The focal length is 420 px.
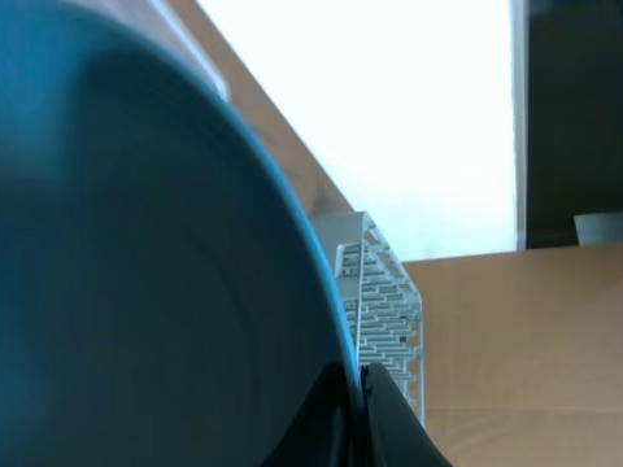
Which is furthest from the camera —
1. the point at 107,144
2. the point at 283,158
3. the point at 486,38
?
the point at 283,158

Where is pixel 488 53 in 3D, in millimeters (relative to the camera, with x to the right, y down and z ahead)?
(242, -246, 554)

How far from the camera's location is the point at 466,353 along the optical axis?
3.474 feet

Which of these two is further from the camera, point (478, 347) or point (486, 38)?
point (478, 347)

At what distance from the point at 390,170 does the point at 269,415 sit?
74.0cm

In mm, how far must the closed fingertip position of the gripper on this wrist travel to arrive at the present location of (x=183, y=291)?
67

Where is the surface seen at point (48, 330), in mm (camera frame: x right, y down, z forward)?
(-90, 33, 152)

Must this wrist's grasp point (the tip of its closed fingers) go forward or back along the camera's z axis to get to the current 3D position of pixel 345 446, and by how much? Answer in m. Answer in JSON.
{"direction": "back", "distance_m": 0.033}

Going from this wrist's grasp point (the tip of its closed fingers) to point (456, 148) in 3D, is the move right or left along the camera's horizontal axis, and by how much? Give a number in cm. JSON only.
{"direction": "right", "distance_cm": 25.5}

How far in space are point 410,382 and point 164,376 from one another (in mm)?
968

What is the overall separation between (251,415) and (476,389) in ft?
3.410

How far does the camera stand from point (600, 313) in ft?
3.146

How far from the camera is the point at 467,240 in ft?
3.547

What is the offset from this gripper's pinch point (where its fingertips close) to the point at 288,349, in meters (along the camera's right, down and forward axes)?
(-0.014, -0.001, 0.025)

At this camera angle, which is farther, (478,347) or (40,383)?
(478,347)

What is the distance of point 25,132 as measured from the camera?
0.456ft

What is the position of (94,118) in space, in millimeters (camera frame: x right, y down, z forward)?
(-65, -34, 132)

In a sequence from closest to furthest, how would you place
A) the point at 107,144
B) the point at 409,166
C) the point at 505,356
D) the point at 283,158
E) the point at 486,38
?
the point at 107,144 < the point at 486,38 < the point at 283,158 < the point at 409,166 < the point at 505,356

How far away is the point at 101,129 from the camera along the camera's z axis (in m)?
0.133

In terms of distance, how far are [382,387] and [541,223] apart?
1.095 meters

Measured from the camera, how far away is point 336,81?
624 millimetres

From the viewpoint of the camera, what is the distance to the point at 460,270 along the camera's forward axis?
1.158 metres

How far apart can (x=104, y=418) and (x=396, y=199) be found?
0.828 m

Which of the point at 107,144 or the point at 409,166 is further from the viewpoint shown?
the point at 409,166

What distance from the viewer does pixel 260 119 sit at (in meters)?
0.635

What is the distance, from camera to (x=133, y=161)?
0.135m

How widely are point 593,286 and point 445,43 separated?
78.8 cm
